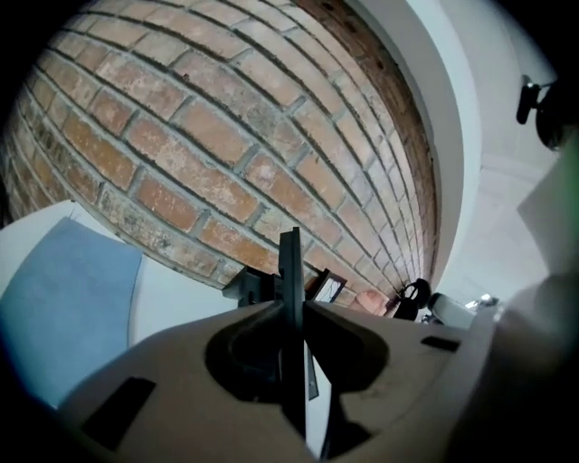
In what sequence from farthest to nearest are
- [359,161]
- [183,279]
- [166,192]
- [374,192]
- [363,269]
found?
[363,269]
[374,192]
[359,161]
[183,279]
[166,192]

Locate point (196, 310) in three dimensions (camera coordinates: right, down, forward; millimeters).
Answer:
(-186, 158, 217)

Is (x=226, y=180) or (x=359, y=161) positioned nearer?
(x=226, y=180)

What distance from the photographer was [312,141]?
0.198 m

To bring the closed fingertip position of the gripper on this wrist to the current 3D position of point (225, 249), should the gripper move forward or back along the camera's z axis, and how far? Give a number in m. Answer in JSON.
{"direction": "forward", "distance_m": 0.103}

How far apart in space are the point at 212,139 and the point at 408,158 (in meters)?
0.480

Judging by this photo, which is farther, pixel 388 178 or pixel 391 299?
pixel 391 299

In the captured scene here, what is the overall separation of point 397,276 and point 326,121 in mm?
704

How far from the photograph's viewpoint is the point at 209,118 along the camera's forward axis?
0.445 feet

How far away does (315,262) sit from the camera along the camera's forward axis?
0.296 m

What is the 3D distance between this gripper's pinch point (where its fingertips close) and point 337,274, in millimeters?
267

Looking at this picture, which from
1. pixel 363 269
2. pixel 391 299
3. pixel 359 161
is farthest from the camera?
pixel 391 299

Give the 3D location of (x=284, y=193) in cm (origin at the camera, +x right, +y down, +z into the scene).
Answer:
(-1.0, -6.2, 21.6)

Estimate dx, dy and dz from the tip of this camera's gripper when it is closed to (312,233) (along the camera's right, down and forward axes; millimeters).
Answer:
(35, -49, 156)

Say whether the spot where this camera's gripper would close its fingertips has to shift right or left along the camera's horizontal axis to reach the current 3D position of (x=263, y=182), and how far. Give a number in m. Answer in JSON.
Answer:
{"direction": "left", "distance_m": 0.049}

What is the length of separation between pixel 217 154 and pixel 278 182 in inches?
3.84

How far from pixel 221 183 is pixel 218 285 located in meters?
0.182

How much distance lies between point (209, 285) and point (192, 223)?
0.392 feet

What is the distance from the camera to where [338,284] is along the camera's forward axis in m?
0.333

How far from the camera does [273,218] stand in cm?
22.5

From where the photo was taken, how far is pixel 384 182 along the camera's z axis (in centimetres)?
28.9

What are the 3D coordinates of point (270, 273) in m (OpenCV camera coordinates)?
(-0.041, 0.084, 0.261)

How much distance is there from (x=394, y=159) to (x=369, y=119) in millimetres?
131

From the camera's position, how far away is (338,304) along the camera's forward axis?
1.336ft

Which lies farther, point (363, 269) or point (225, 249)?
point (363, 269)

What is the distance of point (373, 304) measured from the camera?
0.315 metres

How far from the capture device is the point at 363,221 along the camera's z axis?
1.003 feet
